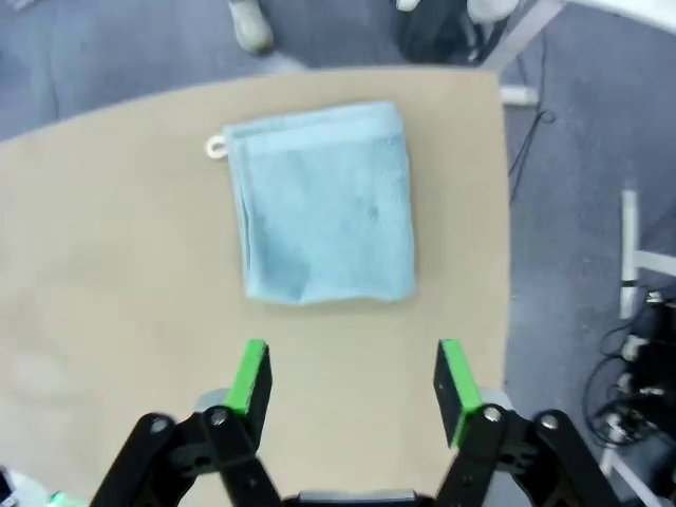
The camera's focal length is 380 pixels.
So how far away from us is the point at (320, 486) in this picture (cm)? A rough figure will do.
41 centimeters or so.
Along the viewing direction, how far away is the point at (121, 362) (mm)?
About 410 millimeters from the camera.
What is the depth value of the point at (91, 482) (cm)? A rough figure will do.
Estimated at 45 centimeters.
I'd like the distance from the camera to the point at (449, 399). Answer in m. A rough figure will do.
Roughly 0.12 meters.
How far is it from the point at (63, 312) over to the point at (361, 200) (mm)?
Close to 406 millimeters.
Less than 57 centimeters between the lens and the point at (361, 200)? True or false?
True.
